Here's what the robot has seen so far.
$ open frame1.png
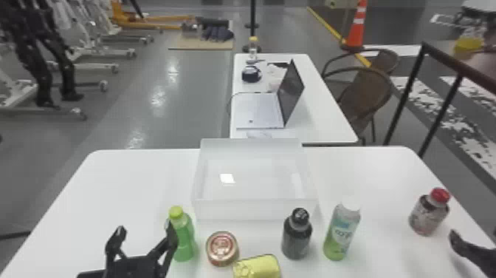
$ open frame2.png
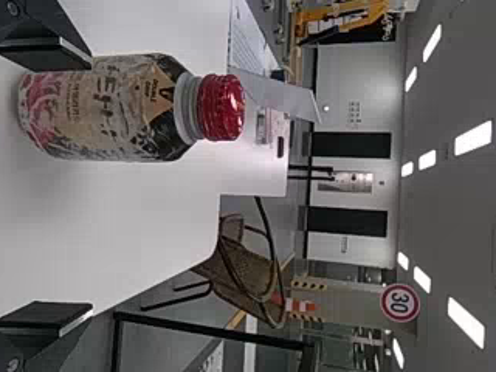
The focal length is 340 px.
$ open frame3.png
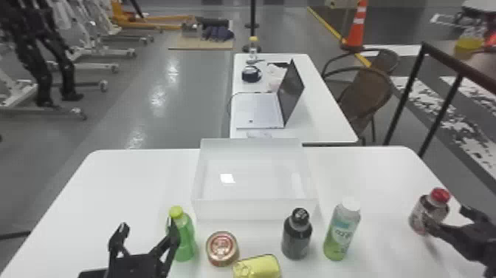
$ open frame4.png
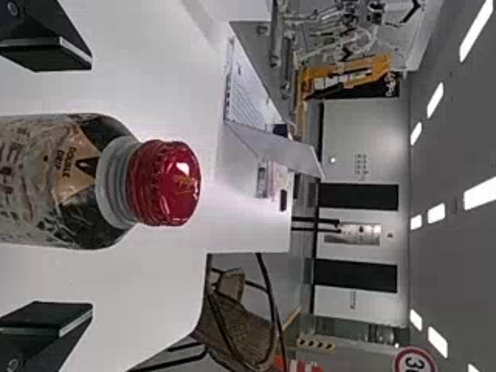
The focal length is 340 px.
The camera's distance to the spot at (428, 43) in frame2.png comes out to 6.75 metres.
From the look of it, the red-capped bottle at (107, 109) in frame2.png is 0.18 metres from the camera.
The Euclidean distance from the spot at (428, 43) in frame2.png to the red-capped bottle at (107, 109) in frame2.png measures 8.08 metres.
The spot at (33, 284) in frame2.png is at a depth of 0.23 metres.
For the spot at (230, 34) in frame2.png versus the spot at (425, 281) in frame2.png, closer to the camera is the spot at (230, 34) in frame2.png.
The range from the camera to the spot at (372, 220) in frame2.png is 8.54 metres.
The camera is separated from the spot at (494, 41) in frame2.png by 3.95 metres.
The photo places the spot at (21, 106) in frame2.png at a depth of 0.20 metres.
